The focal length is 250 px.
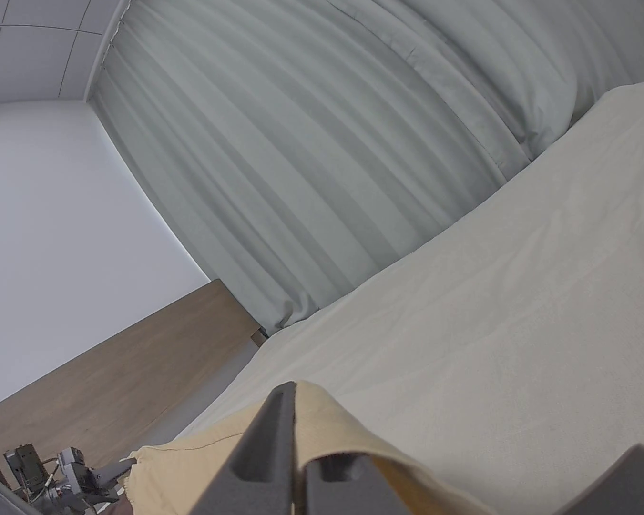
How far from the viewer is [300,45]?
842 millimetres

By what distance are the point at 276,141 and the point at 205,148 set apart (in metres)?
0.43

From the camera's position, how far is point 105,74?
1201mm

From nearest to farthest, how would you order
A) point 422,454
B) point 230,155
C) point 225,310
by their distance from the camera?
point 422,454 → point 230,155 → point 225,310

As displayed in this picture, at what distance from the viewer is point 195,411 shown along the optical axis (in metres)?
0.88

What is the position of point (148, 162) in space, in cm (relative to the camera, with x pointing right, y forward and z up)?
(-107.7, 127.1, 60.3)

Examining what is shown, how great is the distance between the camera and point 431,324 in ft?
1.38

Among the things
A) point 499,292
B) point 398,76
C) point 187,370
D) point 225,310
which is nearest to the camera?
point 499,292

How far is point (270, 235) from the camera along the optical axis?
1.19 meters

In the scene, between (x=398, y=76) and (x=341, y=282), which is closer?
(x=398, y=76)

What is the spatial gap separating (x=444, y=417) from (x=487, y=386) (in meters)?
0.06

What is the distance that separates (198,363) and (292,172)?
980 mm

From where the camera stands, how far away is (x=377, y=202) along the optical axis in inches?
38.28

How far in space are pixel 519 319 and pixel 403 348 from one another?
0.663 feet

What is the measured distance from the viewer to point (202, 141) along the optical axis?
3.765ft

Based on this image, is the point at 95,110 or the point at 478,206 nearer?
the point at 478,206

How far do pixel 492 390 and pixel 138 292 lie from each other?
1393 millimetres

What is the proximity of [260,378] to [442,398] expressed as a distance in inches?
27.30

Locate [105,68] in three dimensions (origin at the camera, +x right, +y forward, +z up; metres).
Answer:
(-1.669, 1.189, 1.516)

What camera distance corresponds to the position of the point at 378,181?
3.129 feet

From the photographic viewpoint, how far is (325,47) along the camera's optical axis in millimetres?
807

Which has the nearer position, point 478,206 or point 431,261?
point 431,261

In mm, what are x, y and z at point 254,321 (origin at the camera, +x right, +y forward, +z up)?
(-387, 1376, -375)
